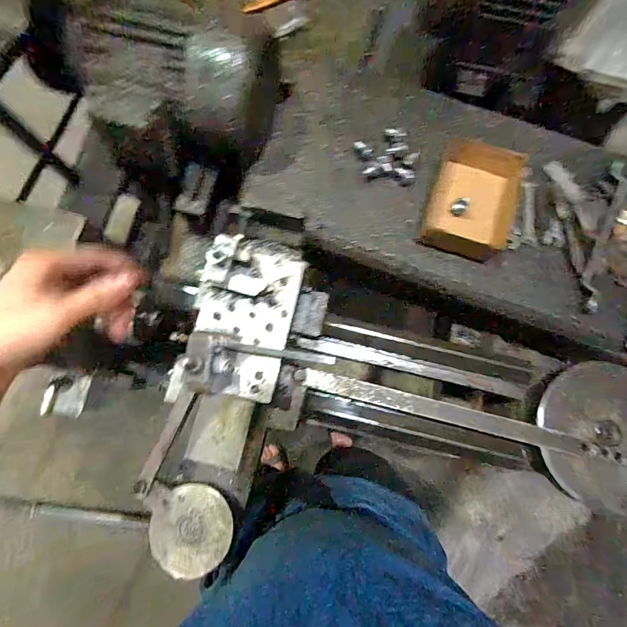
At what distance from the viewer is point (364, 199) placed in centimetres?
58.0

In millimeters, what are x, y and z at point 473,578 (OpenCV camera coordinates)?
(529, 878, 1207)

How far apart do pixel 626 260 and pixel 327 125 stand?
19.75 inches

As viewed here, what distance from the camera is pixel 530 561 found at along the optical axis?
1.20 meters

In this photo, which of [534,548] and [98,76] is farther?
[534,548]

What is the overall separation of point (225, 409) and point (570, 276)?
0.55 metres

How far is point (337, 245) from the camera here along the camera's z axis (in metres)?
0.58

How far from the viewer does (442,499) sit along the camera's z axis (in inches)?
50.73

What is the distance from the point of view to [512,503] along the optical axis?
124.5 centimetres

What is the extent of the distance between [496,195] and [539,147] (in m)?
0.14

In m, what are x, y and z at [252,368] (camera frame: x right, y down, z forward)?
(-0.073, 0.066, 0.438)

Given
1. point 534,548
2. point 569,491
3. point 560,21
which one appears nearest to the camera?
point 569,491

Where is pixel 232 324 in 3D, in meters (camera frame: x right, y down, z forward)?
(-0.100, 0.013, 0.452)

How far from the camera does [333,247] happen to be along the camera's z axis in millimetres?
579

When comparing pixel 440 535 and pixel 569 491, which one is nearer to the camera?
pixel 569 491

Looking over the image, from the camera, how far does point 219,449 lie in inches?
18.20

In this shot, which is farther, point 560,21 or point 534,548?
point 534,548

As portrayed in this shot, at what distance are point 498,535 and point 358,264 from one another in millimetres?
1208

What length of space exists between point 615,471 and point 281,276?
20.12 inches

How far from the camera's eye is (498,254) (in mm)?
564

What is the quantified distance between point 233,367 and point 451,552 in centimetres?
123.5

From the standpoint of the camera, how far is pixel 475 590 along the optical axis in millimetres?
1195

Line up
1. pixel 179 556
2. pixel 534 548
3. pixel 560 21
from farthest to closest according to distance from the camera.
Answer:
1. pixel 534 548
2. pixel 560 21
3. pixel 179 556
